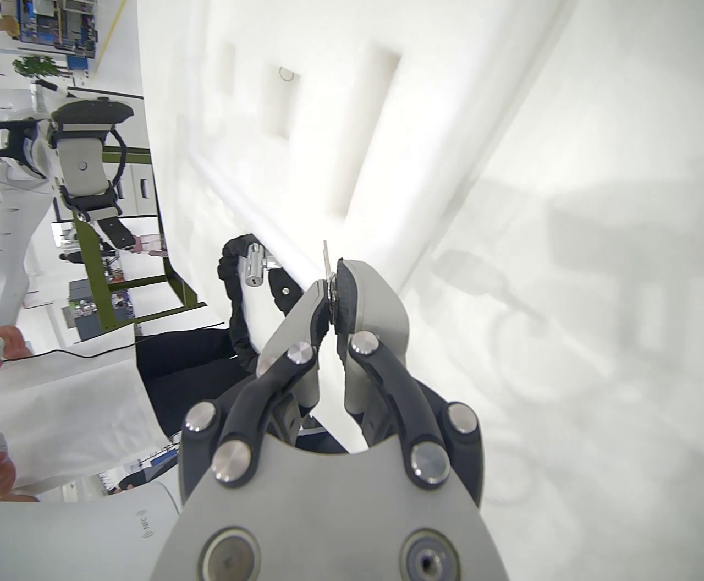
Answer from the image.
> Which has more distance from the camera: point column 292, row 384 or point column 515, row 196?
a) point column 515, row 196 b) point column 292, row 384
a)
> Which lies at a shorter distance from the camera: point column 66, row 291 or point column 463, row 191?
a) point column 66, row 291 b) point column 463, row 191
b)
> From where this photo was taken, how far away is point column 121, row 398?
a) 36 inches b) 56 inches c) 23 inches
c)
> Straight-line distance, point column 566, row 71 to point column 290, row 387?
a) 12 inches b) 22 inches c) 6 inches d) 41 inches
c)
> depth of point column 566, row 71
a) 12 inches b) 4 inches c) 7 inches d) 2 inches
b)
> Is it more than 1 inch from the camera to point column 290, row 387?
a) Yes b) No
a)
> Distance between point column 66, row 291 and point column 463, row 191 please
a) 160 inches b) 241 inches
b)
